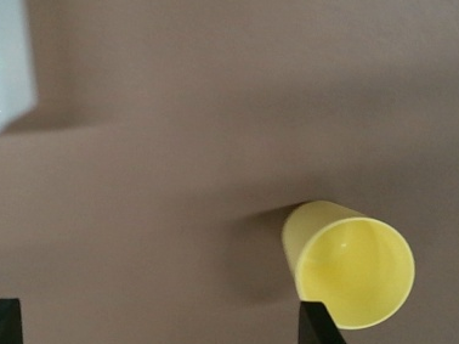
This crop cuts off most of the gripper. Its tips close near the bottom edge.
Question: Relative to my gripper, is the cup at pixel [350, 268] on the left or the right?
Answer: Right

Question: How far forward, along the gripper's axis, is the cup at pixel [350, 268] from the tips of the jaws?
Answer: 7.2 in

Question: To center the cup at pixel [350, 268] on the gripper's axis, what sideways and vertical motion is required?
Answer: Right by 5.1 in, down by 1.6 in

